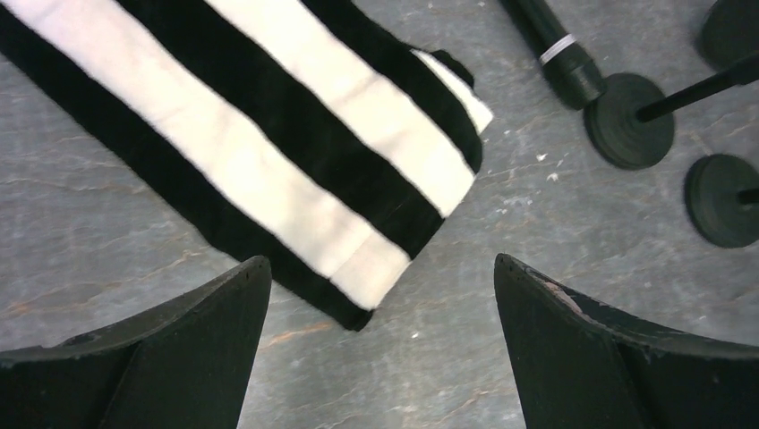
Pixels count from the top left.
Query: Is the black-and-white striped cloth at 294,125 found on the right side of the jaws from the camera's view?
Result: No.
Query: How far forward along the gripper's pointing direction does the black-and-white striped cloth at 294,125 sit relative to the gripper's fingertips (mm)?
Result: Roughly 184mm.
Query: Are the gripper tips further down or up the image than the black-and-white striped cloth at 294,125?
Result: Down.
